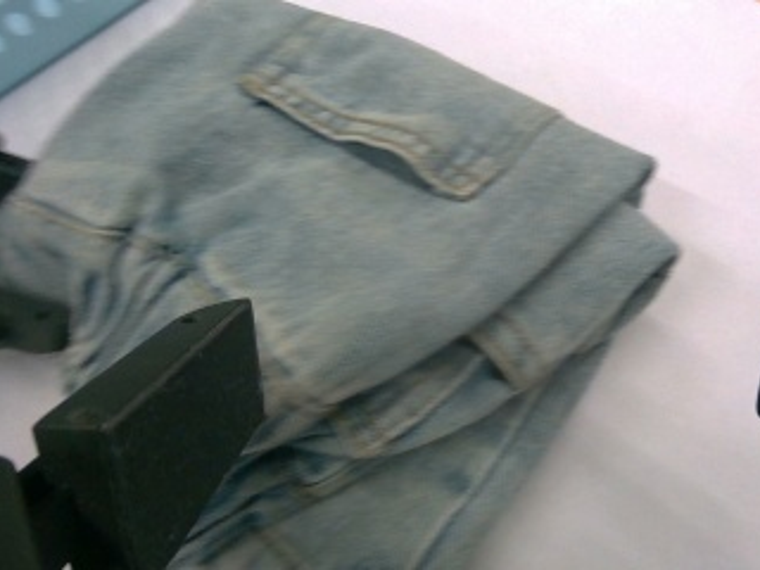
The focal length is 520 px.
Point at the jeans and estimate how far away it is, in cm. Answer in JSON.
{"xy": [290, 167], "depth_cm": 15.6}
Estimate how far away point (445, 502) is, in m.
0.13
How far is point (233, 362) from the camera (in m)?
0.08
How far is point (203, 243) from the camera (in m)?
0.14
